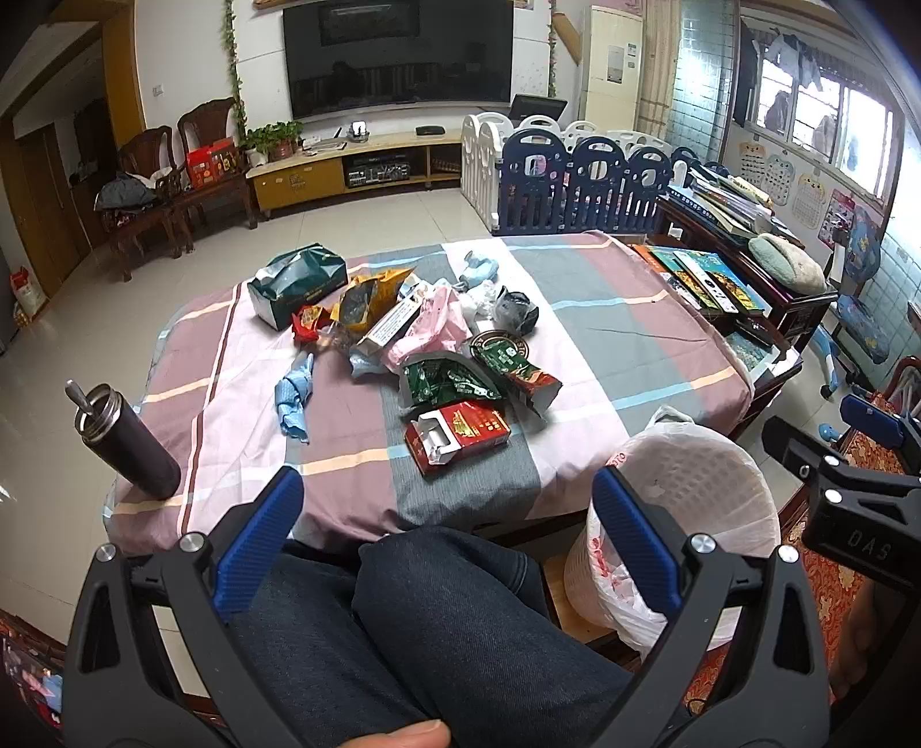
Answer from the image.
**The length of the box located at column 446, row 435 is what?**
roughly 0.108 m

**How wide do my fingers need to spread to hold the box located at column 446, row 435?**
roughly 0.061 m

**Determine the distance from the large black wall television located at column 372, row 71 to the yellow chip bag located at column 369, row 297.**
roughly 2.519 m

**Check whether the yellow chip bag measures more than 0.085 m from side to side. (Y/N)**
N

